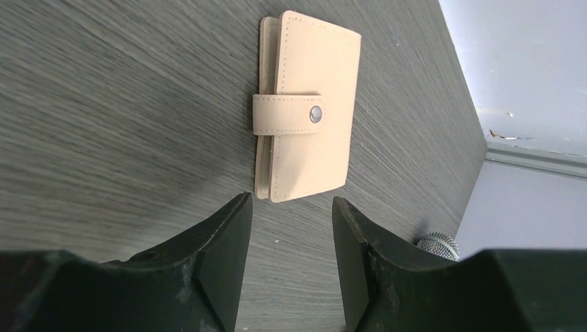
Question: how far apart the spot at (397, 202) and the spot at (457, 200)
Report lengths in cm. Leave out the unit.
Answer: 22.5

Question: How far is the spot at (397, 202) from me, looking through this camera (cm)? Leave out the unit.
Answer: 33.5

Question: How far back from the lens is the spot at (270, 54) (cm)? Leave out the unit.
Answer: 16.5

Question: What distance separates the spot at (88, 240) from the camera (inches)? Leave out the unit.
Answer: 5.0

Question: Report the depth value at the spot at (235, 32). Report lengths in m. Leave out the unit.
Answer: 0.154

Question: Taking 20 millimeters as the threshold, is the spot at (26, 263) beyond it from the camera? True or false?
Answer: true

